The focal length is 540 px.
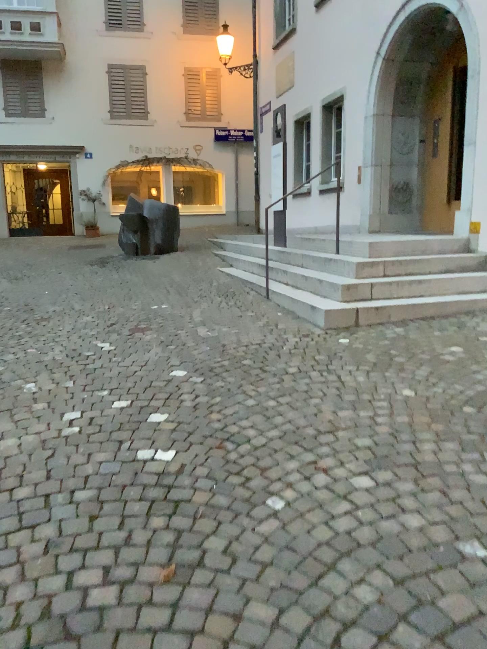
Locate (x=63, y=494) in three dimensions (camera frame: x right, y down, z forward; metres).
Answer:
(-0.77, 0.76, 2.30)

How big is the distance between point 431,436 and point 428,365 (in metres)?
1.13

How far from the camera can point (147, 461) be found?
2572mm

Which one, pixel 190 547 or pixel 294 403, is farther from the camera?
pixel 294 403

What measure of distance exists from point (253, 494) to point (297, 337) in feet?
7.69

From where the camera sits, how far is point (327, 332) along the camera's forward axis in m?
4.64

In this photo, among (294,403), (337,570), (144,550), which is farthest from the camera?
(294,403)

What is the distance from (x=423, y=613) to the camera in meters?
1.64

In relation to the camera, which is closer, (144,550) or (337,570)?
(337,570)

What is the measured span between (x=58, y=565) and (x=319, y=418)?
1583 millimetres

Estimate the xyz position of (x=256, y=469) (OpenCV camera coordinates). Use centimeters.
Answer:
(6, 71, 250)

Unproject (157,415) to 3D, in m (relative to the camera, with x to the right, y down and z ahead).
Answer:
(-0.49, 0.57, 3.09)

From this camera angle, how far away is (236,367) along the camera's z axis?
3855 millimetres

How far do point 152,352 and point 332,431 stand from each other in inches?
73.1

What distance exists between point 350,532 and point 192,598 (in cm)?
65

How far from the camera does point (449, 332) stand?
4.53 metres

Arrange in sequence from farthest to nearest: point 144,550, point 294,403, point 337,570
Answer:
point 294,403 → point 144,550 → point 337,570

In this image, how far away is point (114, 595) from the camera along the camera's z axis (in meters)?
1.74

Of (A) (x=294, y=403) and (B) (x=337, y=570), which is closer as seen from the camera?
(B) (x=337, y=570)

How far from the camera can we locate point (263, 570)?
6.07 feet

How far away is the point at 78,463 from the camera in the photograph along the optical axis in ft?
8.35

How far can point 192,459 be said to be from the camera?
2596 mm

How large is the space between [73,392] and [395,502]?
6.97ft
